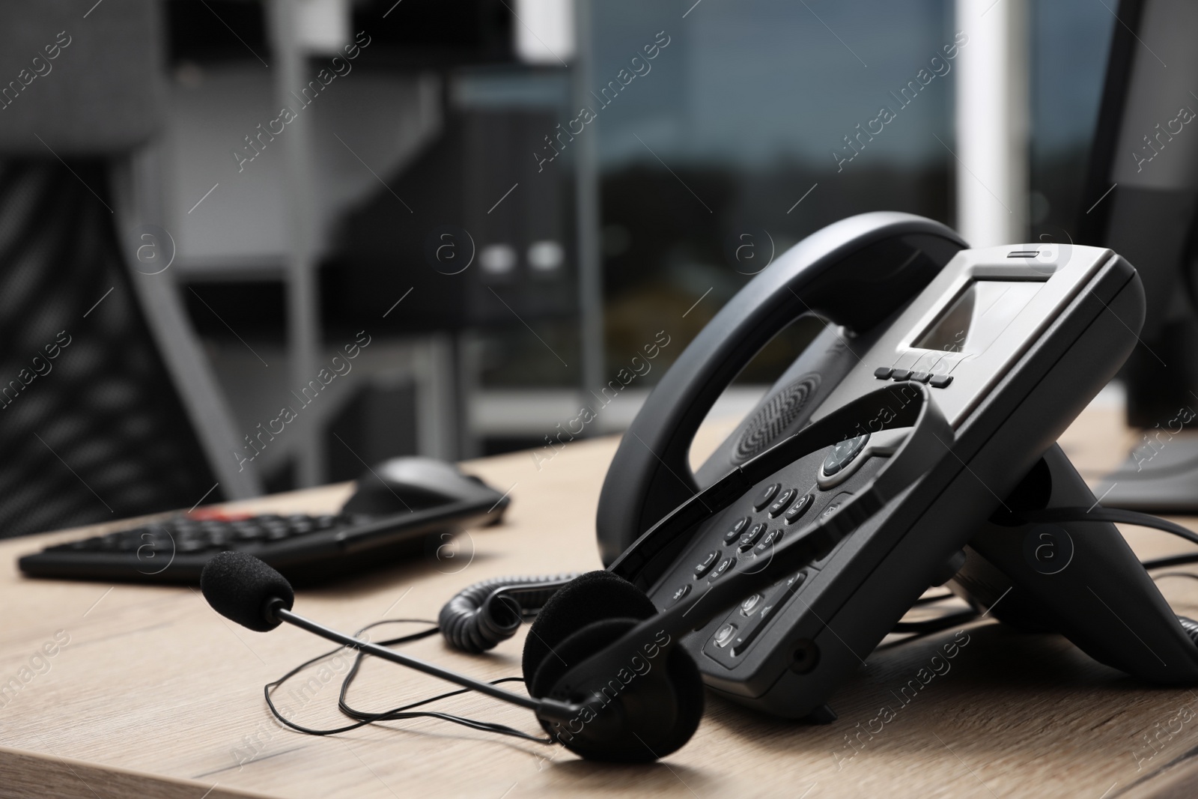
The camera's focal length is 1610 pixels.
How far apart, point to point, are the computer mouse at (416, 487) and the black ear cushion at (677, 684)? 40.1 cm
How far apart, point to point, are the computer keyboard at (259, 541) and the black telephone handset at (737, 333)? 26.8 cm
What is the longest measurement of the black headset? 23.8 cm
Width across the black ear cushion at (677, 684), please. 5.1 cm
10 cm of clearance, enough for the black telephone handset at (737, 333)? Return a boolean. True
